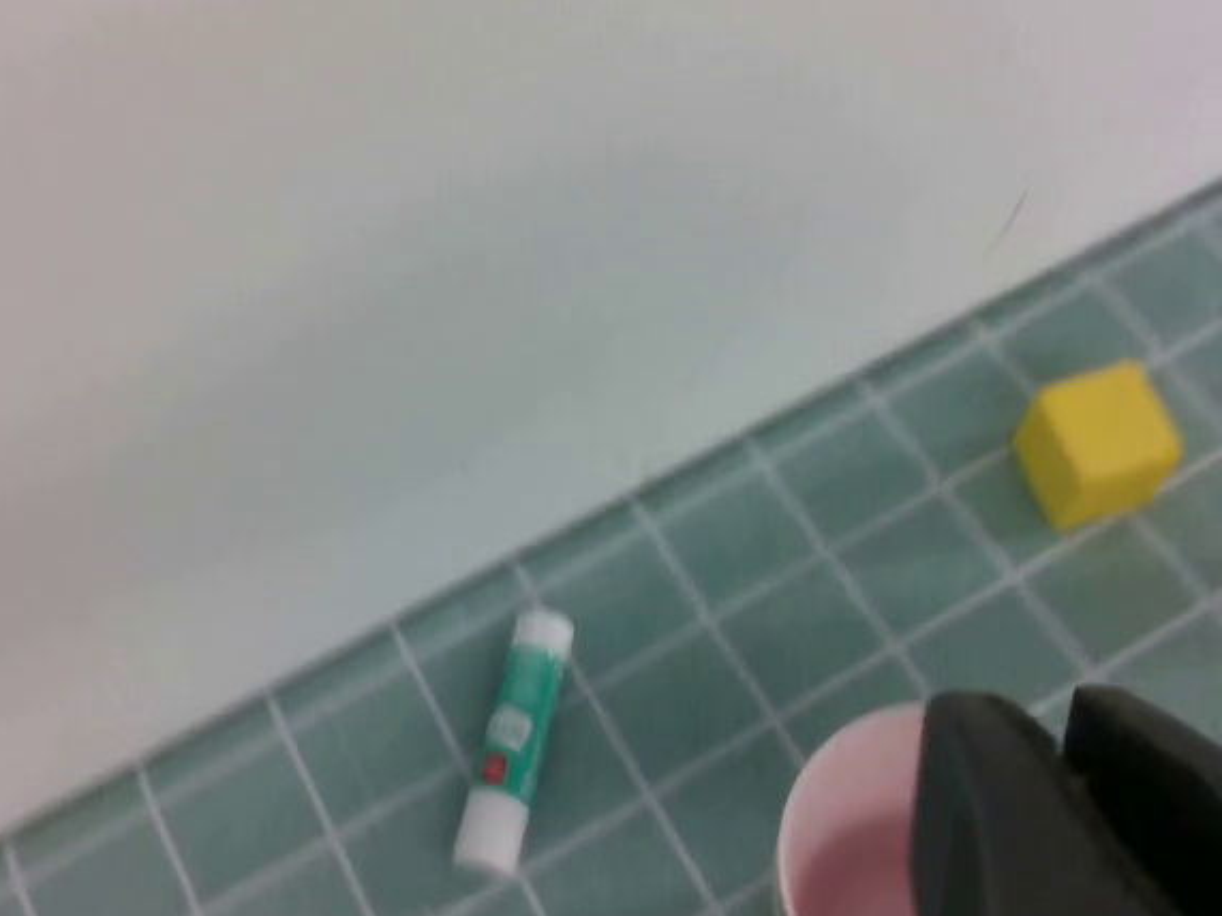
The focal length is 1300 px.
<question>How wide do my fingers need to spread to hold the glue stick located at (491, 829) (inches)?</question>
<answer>approximately 0.8 in</answer>
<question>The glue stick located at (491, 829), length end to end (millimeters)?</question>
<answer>approximately 90 mm</answer>
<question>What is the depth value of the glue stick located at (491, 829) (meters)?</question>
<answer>approximately 0.425 m</answer>
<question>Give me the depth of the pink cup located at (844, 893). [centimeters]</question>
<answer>approximately 40.7 cm</answer>
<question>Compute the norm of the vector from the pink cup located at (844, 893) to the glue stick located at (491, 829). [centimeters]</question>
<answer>approximately 11.3 cm</answer>
